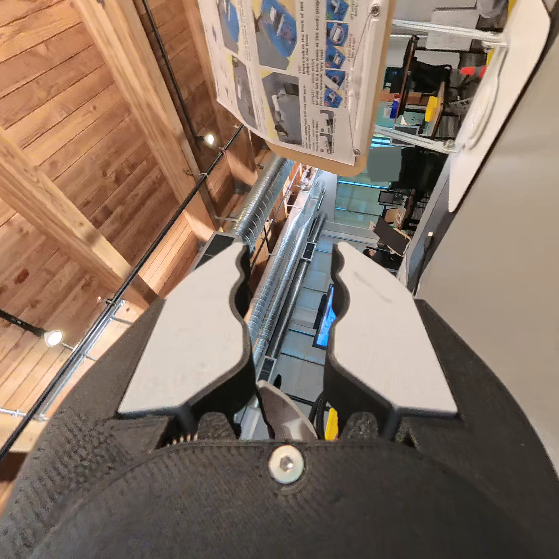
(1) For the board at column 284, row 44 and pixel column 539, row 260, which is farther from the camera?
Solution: the board at column 284, row 44
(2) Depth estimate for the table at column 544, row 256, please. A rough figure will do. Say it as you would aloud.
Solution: eighteen centimetres
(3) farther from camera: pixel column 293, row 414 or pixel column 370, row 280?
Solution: pixel column 293, row 414
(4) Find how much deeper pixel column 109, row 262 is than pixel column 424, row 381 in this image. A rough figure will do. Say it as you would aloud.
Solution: two hundred twenty-one centimetres
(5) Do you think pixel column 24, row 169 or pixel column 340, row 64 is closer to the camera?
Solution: pixel column 340, row 64
